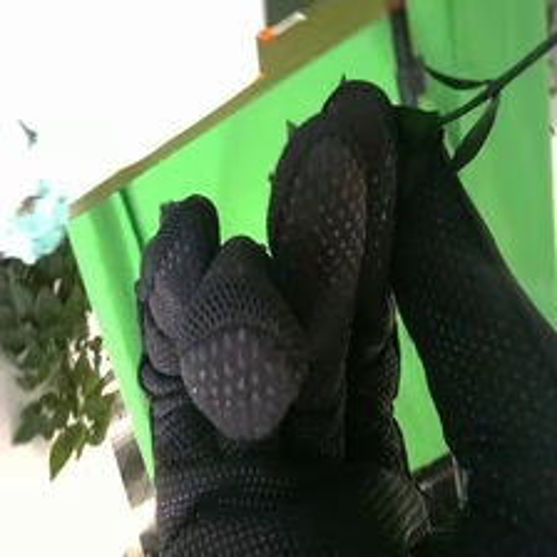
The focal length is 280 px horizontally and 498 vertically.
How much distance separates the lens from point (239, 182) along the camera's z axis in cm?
114.4

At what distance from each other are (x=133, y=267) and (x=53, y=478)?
2.002 metres

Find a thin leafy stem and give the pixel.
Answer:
[501,85]

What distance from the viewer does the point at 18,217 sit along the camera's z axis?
0.188 m

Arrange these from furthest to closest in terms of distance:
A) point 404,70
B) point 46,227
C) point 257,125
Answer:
1. point 257,125
2. point 404,70
3. point 46,227

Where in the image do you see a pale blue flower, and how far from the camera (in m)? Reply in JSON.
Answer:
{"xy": [41, 222], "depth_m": 0.194}

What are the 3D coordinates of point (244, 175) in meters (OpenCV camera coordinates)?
(-0.147, -0.231, 1.141)

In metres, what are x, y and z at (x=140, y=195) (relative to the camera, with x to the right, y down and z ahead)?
(-0.581, -0.189, 1.154)

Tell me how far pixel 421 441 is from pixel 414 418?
0.247 feet

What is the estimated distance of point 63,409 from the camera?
8.004 ft

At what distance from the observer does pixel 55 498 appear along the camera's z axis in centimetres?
243.6

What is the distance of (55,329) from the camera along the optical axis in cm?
236.0

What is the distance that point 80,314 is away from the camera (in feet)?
8.269

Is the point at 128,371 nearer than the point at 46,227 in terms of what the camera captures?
No

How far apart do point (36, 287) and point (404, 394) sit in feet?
9.114

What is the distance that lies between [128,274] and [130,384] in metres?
0.279

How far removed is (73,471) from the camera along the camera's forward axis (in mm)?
2647

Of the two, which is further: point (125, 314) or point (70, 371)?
point (70, 371)

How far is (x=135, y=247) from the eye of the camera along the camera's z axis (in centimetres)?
119.3
